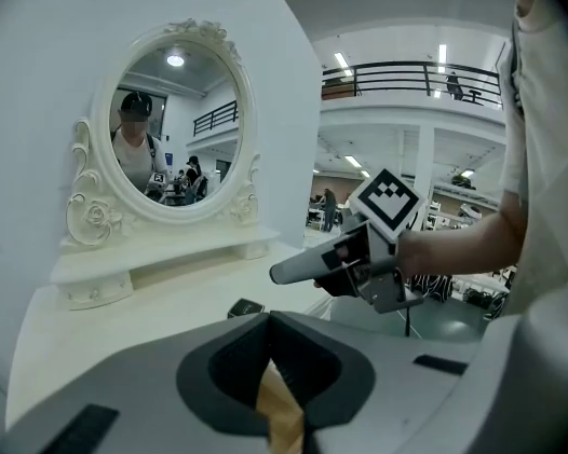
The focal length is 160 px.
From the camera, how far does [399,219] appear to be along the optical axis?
0.153m

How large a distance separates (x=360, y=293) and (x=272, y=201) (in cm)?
68.9

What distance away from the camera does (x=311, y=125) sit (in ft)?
3.285

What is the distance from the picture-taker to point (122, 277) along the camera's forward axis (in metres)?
0.257

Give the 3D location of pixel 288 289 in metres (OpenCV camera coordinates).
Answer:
(0.016, 0.181, 0.455)

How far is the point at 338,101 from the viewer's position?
2337mm

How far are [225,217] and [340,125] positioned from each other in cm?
290.2

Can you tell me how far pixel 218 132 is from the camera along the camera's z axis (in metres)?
3.815

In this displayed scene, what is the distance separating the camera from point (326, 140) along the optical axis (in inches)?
151.59

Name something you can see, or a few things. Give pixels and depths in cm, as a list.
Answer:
- compact (244, 307): 32.3 cm

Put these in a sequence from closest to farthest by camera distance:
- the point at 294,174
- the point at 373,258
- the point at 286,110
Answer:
1. the point at 373,258
2. the point at 286,110
3. the point at 294,174

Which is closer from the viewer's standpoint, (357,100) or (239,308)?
(239,308)

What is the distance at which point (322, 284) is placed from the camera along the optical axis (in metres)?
0.195

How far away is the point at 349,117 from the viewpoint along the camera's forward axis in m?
2.370

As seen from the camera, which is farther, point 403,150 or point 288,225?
point 403,150

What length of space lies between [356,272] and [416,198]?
0.344 feet

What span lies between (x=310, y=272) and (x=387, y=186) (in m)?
0.125

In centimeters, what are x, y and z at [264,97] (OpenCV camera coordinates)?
(-7.6, -57.1, 60.9)
